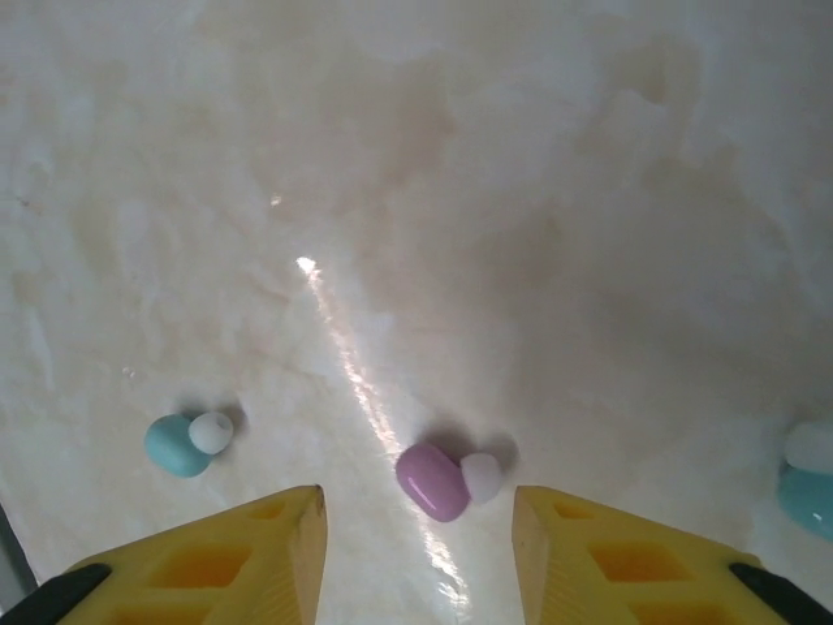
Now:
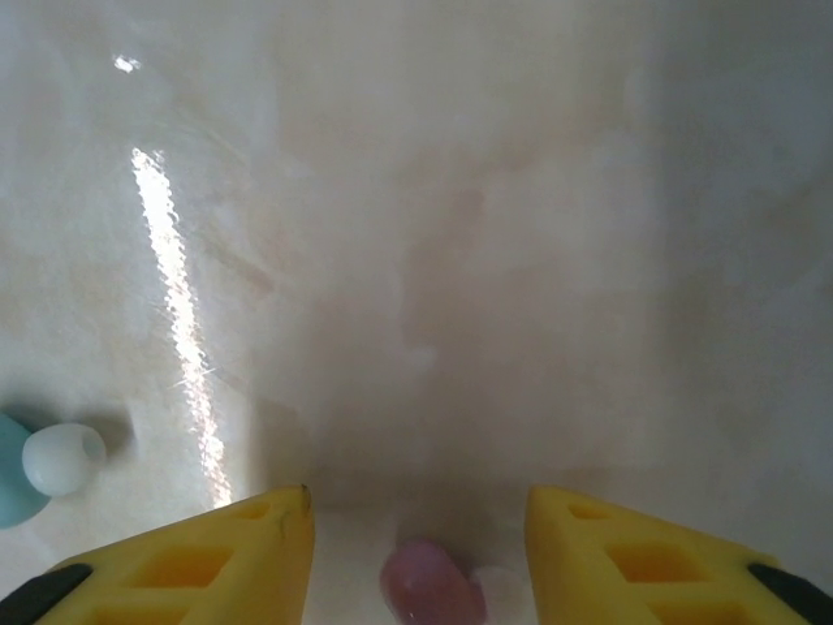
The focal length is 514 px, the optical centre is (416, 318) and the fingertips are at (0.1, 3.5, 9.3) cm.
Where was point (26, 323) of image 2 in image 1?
[179, 359]
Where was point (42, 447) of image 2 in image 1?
[197, 427]
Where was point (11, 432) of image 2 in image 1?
[181, 422]
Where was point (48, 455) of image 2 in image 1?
[201, 431]
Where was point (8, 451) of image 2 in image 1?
[181, 432]
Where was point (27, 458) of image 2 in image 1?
[192, 434]
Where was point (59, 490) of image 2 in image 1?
[211, 449]
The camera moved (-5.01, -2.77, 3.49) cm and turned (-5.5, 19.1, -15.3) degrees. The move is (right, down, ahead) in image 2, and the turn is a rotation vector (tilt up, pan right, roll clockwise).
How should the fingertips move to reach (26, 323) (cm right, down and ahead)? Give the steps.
Match in image 1: (179, 359)
Lens distortion: small
Corrected for the turn = (179, 359) rotated by (5.5, -19.1, 15.3) degrees = (-73, 206)
Parallax in y = 206 - 323 = -117 px
Pixels from centre = 206 - 318 = -112 px
Depth = (focal length * move down - pixels from centre * move ahead) / parallax = (514 * (-2.77) - (-112) * 3.49) / (-117) = (-1423.78 - (-390.88)) / (-117) = -1032.9 / (-117) = 8.8 cm
Right of the camera = (x - centre x) * depth / focal length = (26 - 416) * 8.8 / 514 = -6.7 cm
Down from the camera = (y - centre y) * depth / focal length = (323 - 318) * 8.8 / 514 = 0.1 cm
Offset = (right, down, depth) - fingertips = (-6.7, 0.1, 8.8) - (0.1, 3.5, 9.3) = (-6.8, -3.4, -0.5) cm
Between the fingers? no
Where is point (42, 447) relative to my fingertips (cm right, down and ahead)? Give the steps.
Match in image 1: (197, 427)
Lens distortion: small
Corrected for the turn = (197, 427) rotated by (5.5, -19.1, 15.3) degrees = (-65, 295)
Parallax in y = 295 - 447 = -152 px
Pixels from centre = 295 - 318 = -23 px
Depth = (focal length * move down - pixels from centre * move ahead) / parallax = (514 * (-2.77) - (-23) * 3.49) / (-152) = (-1423.78 - (-80.27)) / (-152) = -1343.51 / (-152) = 8.8 cm
Right of the camera = (x - centre x) * depth / focal length = (42 - 416) * 8.8 / 514 = -6.4 cm
Down from the camera = (y - centre y) * depth / focal length = (447 - 318) * 8.8 / 514 = 2.2 cm
Offset = (right, down, depth) - fingertips = (-6.4, 2.2, 8.8) - (0.1, 3.5, 9.3) = (-6.5, -1.3, -0.5) cm
Between the fingers? no
